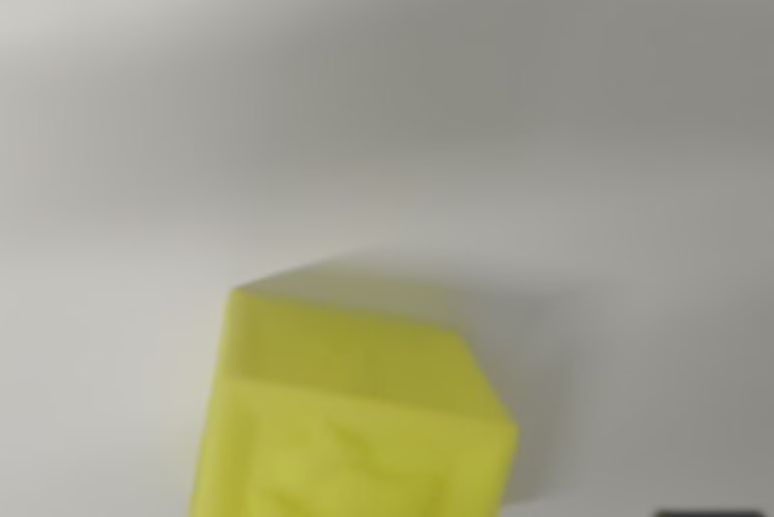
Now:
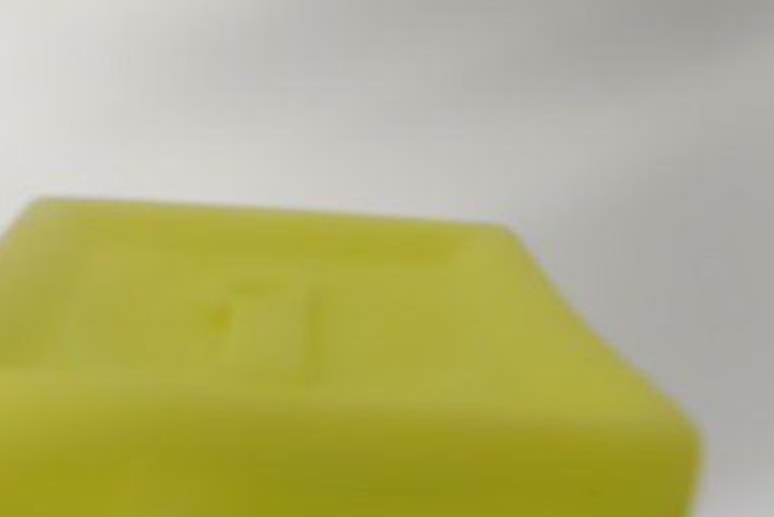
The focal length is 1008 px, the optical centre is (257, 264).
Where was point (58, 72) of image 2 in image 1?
[20, 321]
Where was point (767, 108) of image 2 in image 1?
out of view
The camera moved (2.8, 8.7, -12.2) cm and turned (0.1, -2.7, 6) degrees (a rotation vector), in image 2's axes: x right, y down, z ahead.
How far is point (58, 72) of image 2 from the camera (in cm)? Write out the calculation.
In image 1: (20, 321)
Lens distortion: small
Without the rotation = (20, 321) rotated by (-0.1, 2.7, -6) degrees = (77, 344)
Disparity in y = 344 − 72 = 272 px
Pixels from centre = 344 − 264 = 80 px
Depth = (focal length × move down − pixels from centre × move ahead) ÷ disparity = (1008 × 8.7 − 80 × (-12.2)) ÷ 272 = (8769.6 − (-976)) ÷ 272 = 9745.6 ÷ 272 = 35.8 cm
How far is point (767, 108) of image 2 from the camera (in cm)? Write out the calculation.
In image 1: out of view, so can't triangulate
Estimated depth ≈ 36.0 cm
